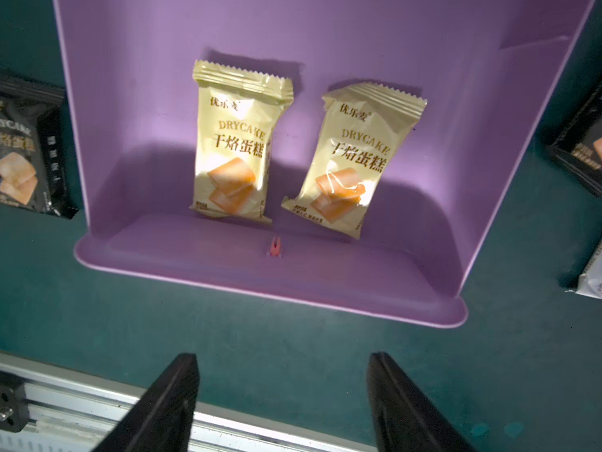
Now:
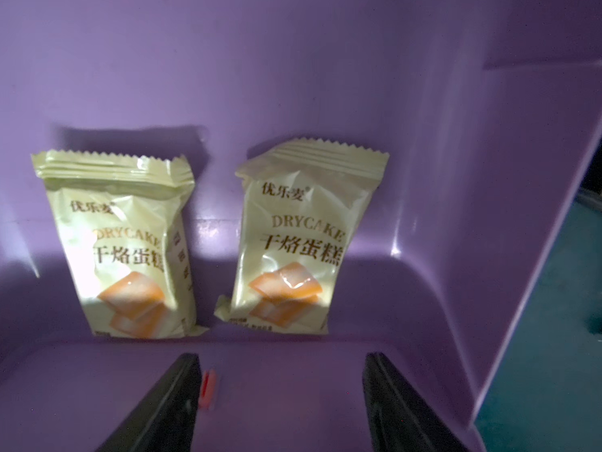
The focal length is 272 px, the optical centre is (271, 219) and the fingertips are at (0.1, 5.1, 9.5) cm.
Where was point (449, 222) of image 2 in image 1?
[460, 162]
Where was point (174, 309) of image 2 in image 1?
[259, 190]
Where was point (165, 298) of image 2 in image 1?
[255, 181]
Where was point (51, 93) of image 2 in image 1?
[210, 25]
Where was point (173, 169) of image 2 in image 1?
[284, 85]
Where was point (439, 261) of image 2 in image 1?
[449, 189]
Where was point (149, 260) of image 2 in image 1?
[251, 150]
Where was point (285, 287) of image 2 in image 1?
[339, 187]
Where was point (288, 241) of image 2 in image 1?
[349, 150]
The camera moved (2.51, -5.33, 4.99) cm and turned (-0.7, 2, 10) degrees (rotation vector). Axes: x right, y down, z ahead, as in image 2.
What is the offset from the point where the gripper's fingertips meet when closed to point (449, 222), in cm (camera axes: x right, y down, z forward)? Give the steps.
Same point in image 1: (460, 162)
Lens distortion: small
Corrected for the turn = (460, 162) rotated by (0.7, -2, -10) degrees = (434, 129)
Shift in y = 129 - 222 = -93 px
Pixels from centre = 129 - 219 = -90 px
Depth = (focal length * move down - pixels from centre * move ahead) / shift = (272 * (-5.33) - (-90) * 4.99) / (-93) = (-1449.76 - (-449.1)) / (-93) = -1000.66 / (-93) = 10.8 cm
Right of the camera = (x - centre x) * depth / focal length = (449 - 271) * 10.8 / 272 = 7.1 cm
Down from the camera = (y - centre y) * depth / focal length = (222 - 219) * 10.8 / 272 = 0.1 cm
Offset = (right, down, depth) - fingertips = (7.1, 0.1, 10.8) - (0.1, 5.1, 9.5) = (7.0, -5.0, 1.3) cm
Would the fingertips close on that exact spot? no
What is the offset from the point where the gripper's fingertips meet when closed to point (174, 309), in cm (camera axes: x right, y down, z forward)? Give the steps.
Same point in image 1: (259, 190)
Lens distortion: small
Corrected for the turn = (259, 190) rotated by (0.7, -2, -10) degrees = (244, 190)
Shift in y = 190 - 309 = -119 px
Pixels from centre = 190 - 219 = -29 px
Depth = (focal length * move down - pixels from centre * move ahead) / shift = (272 * (-5.33) - (-29) * 4.99) / (-119) = (-1449.76 - (-144.71)) / (-119) = -1305.05 / (-119) = 11.0 cm
Right of the camera: about -3.9 cm
Down from the camera: about 3.4 cm
Offset = (right, down, depth) - fingertips = (-3.9, 3.4, 11.0) - (0.1, 5.1, 9.5) = (-4.0, -1.7, 1.5) cm
Would the fingertips close on that exact spot? no
